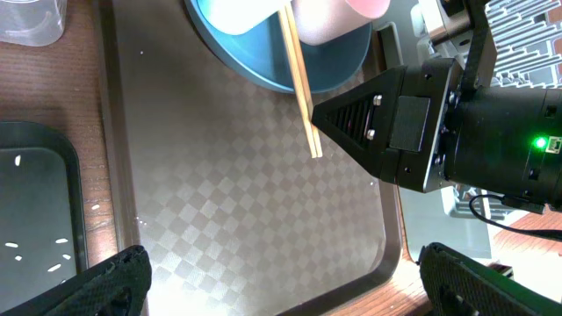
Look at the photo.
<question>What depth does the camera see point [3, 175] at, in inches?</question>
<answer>The estimated depth of point [3, 175] from the camera is 7.0 inches.</answer>
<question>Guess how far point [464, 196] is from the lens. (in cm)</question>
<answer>Point [464, 196] is at a depth of 31.9 centimetres.</answer>
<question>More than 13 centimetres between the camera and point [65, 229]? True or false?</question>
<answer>True.</answer>
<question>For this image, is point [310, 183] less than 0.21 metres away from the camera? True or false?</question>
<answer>False.</answer>
